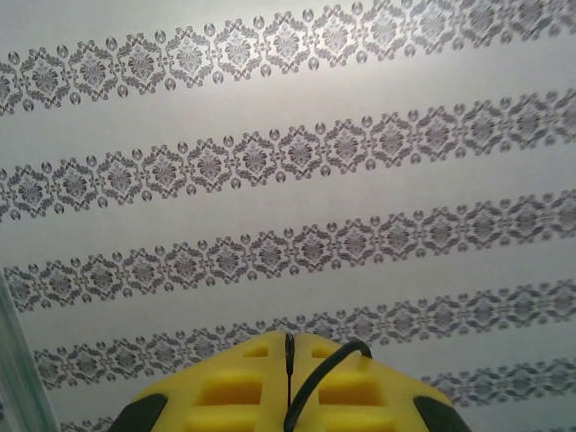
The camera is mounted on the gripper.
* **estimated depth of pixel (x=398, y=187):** 52.6 cm.
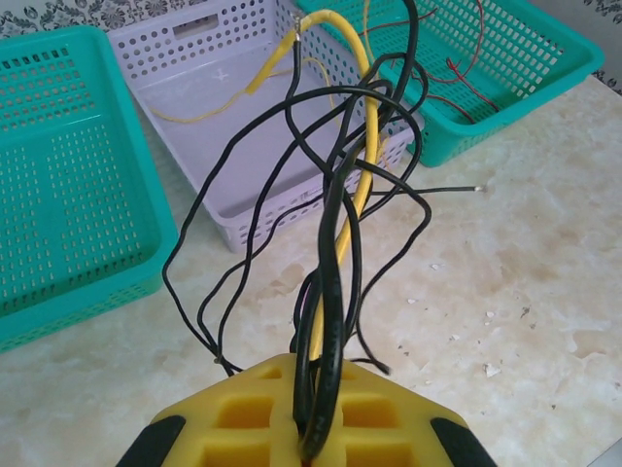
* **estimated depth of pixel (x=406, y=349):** 37.4 cm.
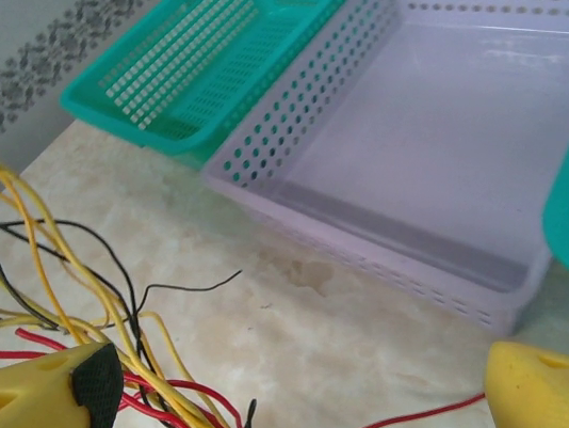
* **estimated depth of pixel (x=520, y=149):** 33.6 cm.
